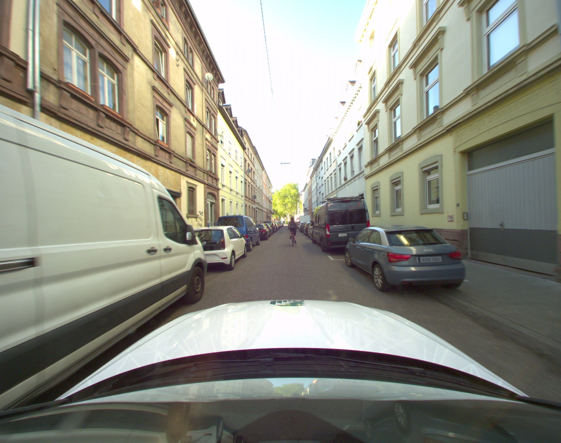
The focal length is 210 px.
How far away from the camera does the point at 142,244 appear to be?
264 centimetres

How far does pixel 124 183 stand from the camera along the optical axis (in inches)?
98.0

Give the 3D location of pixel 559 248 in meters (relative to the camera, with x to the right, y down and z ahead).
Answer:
(5.67, 0.58, 4.32)

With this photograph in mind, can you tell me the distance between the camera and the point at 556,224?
443 cm

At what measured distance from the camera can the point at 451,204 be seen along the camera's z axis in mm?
7338

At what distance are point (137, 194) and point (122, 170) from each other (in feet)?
1.03

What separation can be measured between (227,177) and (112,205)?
20144mm

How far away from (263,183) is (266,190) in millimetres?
5723

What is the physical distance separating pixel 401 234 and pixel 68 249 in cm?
524

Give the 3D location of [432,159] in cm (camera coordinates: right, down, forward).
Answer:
(576, -235, 817)

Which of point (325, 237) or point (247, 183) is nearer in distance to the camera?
point (325, 237)

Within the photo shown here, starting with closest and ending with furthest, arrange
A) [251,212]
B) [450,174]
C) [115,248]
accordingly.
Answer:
[115,248] → [450,174] → [251,212]

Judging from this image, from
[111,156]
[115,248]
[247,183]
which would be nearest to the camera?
[115,248]

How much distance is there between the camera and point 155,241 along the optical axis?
2930 millimetres

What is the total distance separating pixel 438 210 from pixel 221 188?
54.4 ft

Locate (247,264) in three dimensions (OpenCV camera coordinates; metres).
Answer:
(-1.32, 1.58, 7.57)

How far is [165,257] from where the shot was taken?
3145mm

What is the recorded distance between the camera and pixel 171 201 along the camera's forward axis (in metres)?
3.58

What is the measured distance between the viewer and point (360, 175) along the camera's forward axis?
16617 millimetres

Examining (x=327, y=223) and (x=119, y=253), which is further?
(x=327, y=223)

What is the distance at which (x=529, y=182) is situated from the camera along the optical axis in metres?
5.12

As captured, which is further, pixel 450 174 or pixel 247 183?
pixel 247 183

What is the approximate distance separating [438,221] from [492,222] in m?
1.96
